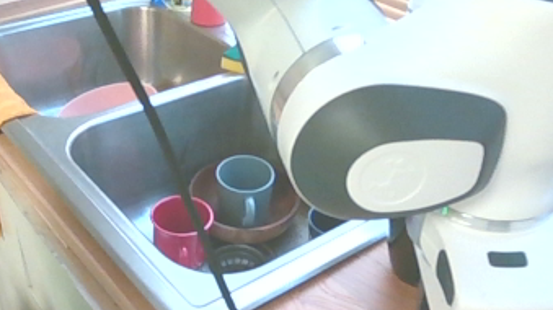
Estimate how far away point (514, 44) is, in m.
0.308
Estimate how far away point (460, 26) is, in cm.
31.3
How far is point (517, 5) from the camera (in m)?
0.303
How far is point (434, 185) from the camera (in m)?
0.327
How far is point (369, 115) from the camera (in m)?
0.308
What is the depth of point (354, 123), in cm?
31.0
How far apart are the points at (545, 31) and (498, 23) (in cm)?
2.1
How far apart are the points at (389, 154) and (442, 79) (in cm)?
4.5
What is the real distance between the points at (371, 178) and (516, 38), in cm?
9.4
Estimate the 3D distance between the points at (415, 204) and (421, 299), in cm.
22.8
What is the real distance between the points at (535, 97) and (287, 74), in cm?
12.4
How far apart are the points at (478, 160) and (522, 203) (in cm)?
6.2
